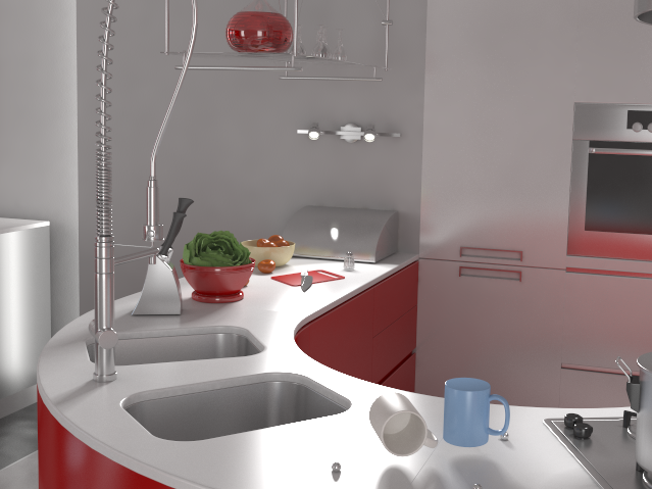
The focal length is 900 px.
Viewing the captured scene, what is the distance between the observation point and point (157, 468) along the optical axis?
1518mm

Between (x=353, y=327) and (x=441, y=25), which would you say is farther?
(x=441, y=25)

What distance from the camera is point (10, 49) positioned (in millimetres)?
4565

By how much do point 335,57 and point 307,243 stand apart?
73cm

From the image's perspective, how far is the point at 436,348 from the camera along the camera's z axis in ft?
12.3

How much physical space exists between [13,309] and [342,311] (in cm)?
210

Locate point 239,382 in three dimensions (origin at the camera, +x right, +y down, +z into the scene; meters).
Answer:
(-0.19, 0.30, 2.02)

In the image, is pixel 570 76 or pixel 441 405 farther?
pixel 570 76

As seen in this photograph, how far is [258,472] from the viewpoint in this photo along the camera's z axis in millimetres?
1503

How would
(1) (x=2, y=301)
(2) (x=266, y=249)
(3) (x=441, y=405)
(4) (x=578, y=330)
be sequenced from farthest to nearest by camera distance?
(1) (x=2, y=301)
(4) (x=578, y=330)
(2) (x=266, y=249)
(3) (x=441, y=405)

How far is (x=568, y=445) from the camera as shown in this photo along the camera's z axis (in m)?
1.61

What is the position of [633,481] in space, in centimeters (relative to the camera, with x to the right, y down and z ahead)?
(50, 38, 146)

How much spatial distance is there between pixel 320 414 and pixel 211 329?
60 cm

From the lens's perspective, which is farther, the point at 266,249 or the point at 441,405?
the point at 266,249

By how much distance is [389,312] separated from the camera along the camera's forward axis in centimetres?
338

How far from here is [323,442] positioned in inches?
64.3

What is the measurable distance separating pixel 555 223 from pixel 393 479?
223cm

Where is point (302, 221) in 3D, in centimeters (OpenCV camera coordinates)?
(-9, -10, 367)

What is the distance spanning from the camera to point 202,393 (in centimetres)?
198

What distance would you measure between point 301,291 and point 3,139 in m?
2.40

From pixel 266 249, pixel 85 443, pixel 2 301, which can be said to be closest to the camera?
pixel 85 443

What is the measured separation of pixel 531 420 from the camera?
5.76 ft

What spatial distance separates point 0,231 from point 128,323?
1.98 meters
